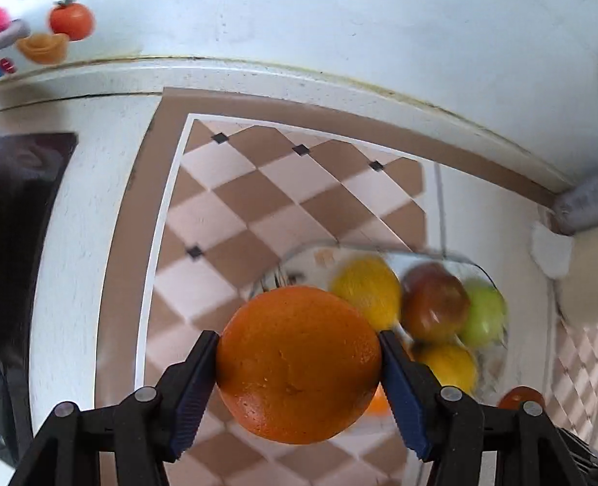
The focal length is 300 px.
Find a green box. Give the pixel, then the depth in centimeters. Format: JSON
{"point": null, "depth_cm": null}

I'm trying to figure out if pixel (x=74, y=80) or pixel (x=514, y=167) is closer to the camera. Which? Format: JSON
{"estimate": "pixel (x=74, y=80)"}

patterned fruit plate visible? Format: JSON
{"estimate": true}

